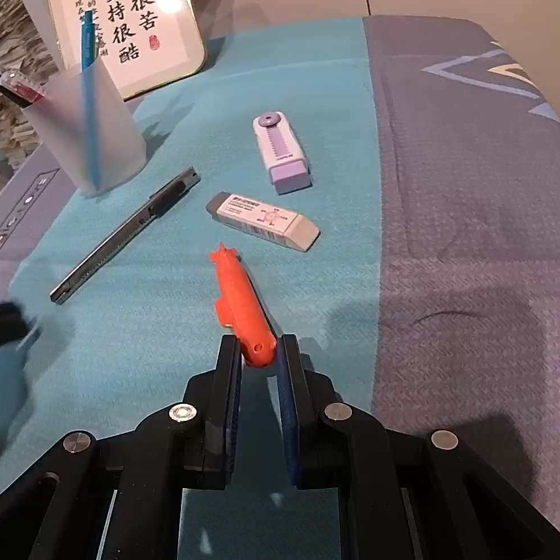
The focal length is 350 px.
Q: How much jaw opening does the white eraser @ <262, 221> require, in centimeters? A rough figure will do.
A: Best guess: 2 cm.
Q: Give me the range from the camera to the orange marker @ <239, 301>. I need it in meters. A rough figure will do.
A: That's 0.14 m.
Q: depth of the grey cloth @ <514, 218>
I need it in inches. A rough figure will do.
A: I'd estimate 6 in.
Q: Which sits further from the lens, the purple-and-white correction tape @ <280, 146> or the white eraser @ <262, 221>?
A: The purple-and-white correction tape is further.
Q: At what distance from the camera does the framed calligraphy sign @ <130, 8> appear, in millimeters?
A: Roughly 335 mm.
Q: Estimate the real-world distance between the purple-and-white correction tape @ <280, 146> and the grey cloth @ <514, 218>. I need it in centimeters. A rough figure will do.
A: Best guess: 14 cm.
